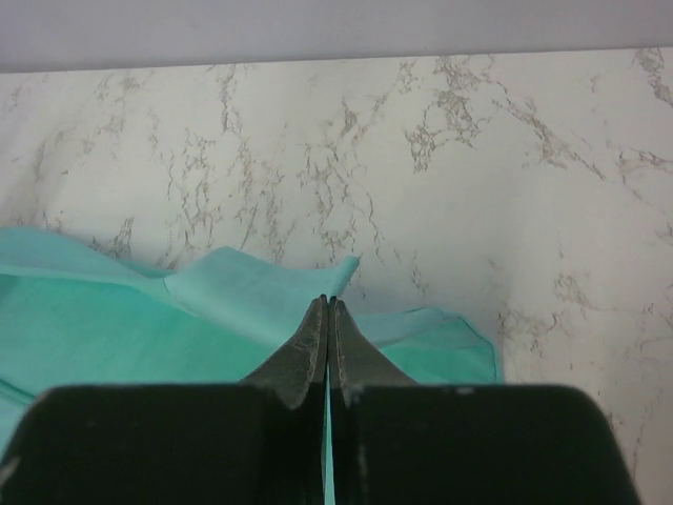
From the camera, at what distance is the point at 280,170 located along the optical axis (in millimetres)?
414

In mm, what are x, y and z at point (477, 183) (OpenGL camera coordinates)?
(121, 59, -345)

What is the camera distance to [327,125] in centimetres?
41.8

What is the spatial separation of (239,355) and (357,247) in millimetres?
134

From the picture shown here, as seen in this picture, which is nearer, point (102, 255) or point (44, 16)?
point (102, 255)

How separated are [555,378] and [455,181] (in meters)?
0.17

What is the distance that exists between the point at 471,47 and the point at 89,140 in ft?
1.55

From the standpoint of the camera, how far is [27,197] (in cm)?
52.1

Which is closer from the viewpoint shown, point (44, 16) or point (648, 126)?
point (648, 126)

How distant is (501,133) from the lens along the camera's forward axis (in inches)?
14.06

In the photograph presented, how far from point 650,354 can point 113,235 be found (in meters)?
0.49

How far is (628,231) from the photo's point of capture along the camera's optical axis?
295 mm

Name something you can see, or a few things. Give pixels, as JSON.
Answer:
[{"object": "teal fabric", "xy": [211, 316]}]

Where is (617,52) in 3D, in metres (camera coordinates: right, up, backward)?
(0.247, 0.175, -0.354)

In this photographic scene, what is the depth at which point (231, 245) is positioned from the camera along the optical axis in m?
0.40

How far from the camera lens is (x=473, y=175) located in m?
0.35

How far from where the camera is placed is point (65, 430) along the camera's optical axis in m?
0.03
